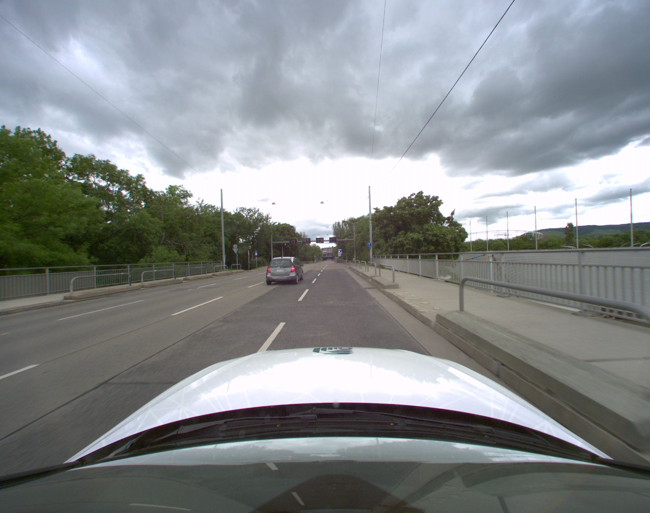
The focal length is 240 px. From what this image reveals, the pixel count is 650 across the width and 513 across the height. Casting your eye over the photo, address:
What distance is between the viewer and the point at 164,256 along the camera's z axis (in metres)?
21.0

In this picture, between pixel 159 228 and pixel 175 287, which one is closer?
pixel 175 287

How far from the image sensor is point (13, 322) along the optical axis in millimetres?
6679

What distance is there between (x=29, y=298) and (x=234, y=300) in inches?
406

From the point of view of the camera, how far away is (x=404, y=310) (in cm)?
654

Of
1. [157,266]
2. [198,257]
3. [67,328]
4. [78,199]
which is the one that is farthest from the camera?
[198,257]

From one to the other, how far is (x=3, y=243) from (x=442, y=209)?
29.8 m

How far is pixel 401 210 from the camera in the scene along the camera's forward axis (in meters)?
23.8

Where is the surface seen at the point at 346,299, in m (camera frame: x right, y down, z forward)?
(0.59, 1.52, 8.35)

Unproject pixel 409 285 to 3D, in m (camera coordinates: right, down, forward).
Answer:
(3.38, 1.27, 10.29)

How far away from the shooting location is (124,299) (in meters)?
10.3

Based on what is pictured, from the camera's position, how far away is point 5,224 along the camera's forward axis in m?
12.0

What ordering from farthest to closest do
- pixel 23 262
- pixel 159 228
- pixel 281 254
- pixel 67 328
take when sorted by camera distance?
pixel 281 254 > pixel 159 228 > pixel 23 262 > pixel 67 328

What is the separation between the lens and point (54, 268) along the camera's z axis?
14.0 metres

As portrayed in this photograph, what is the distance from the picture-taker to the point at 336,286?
12297 millimetres

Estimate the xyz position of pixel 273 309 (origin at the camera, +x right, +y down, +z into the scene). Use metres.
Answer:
(-1.64, 1.56, 7.07)

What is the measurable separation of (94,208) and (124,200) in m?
15.8

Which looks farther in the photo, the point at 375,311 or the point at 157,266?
the point at 157,266

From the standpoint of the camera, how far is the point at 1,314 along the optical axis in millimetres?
7816

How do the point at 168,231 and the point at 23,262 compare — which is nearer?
the point at 23,262

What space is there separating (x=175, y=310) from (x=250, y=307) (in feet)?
7.01

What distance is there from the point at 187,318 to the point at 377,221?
87.6 feet

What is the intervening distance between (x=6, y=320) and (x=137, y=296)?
4.06 meters
